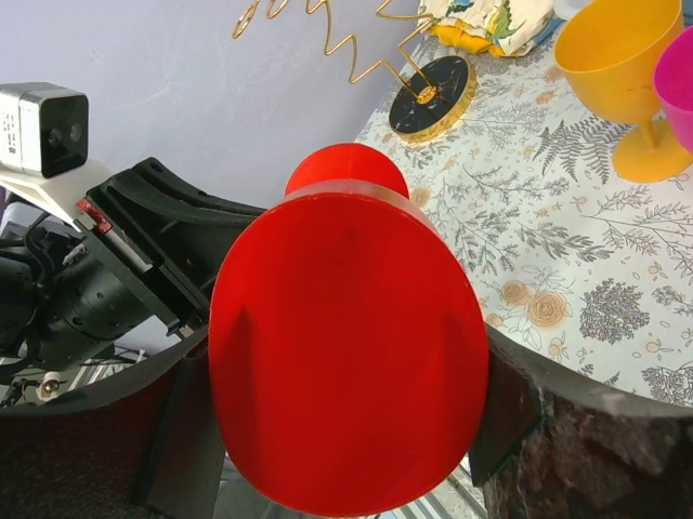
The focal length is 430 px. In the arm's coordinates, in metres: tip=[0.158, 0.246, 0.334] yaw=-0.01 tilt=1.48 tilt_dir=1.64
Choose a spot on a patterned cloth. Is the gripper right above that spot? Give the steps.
Patterned cloth: pixel (574, 253)
Spot straight below the gripper: (614, 444)
Error right in the picture ≈ 0.019 m, ignoring height (the point only appears left of the landing spot because of the viewpoint)
Error up in the picture ≈ 0.183 m
Picture right, in the arm's axes = (cos(yaw), sin(yaw)) = (cos(-0.01), sin(-0.01)) = (1.000, -0.010)
Picture up, in the arm's axes = (-sin(yaw), cos(yaw)) = (0.010, 1.000)
Move = error right · picture right + error up · picture up = 0.019 · (1.000, -0.010) + 0.183 · (0.010, 1.000) = (0.021, 0.183) m
New position = tip + move = (0.158, 0.246) + (0.021, 0.183) = (0.179, 0.429) m
Length of the move = √(0.021² + 0.183²) = 0.184 m
Lined up (within 0.02 m)? 0.184 ≥ 0.02, so no
